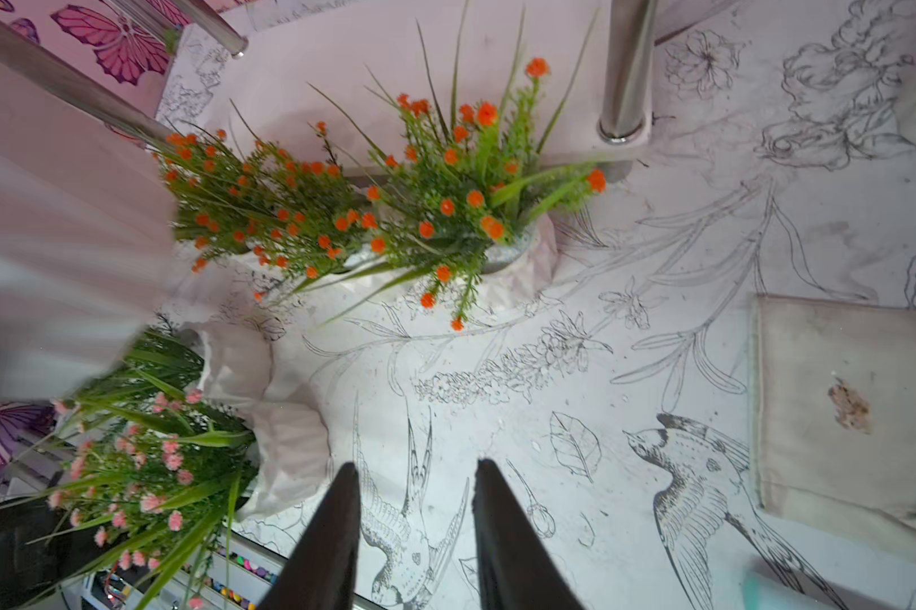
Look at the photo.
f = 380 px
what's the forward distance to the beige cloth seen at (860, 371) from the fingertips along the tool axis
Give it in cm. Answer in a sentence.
Along the tool axis, the beige cloth seen at (860, 371) sits beyond the tool tip by 12.3 cm.

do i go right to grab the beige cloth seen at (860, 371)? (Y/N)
Y

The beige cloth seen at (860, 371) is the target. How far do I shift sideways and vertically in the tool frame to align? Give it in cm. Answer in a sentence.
In the gripper's own frame, pointing the fingers straight at the beige cloth seen at (860, 371) calls for a shift of 27.3 cm right and 7.0 cm down.

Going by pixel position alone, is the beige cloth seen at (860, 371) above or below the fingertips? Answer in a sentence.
In the frame, the beige cloth seen at (860, 371) is above the fingertips.

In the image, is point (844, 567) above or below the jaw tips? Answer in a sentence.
In the image, point (844, 567) is below the jaw tips.

